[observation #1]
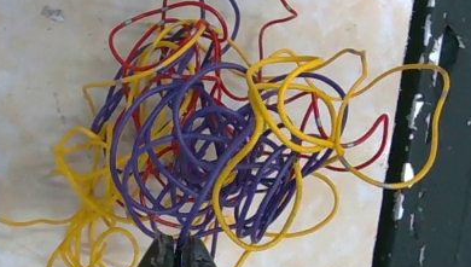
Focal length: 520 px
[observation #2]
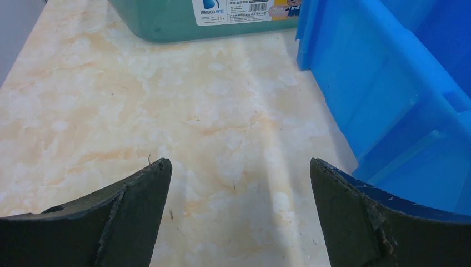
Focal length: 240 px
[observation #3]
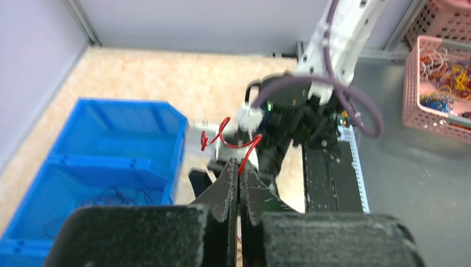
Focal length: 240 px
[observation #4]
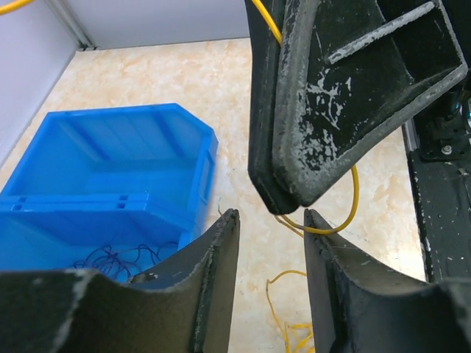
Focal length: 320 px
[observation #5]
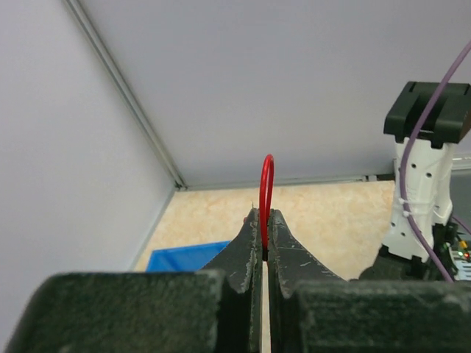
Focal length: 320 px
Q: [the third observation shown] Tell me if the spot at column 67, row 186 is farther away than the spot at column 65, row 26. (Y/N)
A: N
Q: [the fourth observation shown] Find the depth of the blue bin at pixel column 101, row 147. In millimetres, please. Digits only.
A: 541
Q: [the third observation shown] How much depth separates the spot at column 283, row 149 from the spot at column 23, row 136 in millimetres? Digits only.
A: 299
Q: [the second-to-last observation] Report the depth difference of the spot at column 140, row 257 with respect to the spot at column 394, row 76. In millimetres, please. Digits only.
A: 360
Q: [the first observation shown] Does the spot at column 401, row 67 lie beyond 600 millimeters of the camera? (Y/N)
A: N
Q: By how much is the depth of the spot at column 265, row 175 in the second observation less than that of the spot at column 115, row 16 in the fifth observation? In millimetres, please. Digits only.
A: 612
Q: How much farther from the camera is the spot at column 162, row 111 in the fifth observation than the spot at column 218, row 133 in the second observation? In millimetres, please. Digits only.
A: 755
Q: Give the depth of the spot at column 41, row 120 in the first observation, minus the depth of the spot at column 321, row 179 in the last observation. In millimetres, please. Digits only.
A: -754
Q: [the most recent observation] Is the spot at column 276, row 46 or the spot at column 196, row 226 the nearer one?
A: spot at column 276, row 46
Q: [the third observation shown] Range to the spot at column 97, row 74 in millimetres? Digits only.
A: 737
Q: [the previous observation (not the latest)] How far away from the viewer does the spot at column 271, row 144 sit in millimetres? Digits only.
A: 68
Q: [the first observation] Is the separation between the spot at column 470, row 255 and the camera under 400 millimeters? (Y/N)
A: Y
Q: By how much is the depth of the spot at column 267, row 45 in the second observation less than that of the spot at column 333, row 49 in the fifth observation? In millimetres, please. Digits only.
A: 433
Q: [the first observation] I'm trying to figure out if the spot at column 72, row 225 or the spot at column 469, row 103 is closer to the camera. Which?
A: spot at column 72, row 225
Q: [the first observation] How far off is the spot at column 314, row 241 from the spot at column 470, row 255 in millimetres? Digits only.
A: 90
